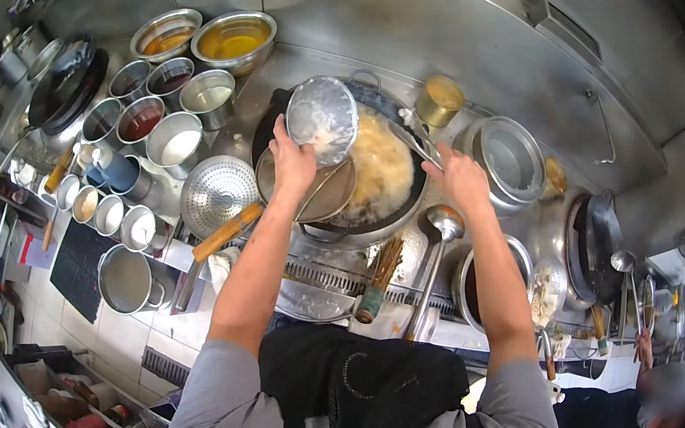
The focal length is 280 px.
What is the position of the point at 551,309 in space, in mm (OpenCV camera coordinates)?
(774, 344, 758)

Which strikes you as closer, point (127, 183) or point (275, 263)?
point (275, 263)

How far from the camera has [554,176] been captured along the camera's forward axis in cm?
89.0

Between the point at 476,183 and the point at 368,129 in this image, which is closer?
the point at 476,183

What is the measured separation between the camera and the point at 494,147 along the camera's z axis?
882 millimetres

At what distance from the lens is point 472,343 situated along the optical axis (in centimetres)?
70.7

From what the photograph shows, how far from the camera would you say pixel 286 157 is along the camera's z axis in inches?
16.74

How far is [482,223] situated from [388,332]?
1.345ft

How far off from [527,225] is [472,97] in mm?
559

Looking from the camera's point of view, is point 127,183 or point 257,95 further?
point 257,95

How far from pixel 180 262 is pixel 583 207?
57.97 inches

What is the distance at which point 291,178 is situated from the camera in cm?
41.5

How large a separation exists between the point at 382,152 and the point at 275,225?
436 mm

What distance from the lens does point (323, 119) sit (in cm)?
57.4

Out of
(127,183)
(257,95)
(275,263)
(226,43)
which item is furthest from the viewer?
(257,95)

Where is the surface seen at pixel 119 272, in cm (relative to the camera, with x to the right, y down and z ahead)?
(-80.7, 21.1, 74.3)

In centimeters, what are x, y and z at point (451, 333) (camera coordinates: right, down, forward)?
(32.7, 35.1, 72.2)

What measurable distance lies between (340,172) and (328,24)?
24.44 inches

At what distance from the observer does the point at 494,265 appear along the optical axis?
1.236ft

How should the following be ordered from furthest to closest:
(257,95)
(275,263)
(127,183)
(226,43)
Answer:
(257,95), (226,43), (127,183), (275,263)

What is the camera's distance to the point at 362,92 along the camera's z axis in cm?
73.4

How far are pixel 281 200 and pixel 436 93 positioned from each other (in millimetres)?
745

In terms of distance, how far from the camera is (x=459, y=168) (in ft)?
1.403
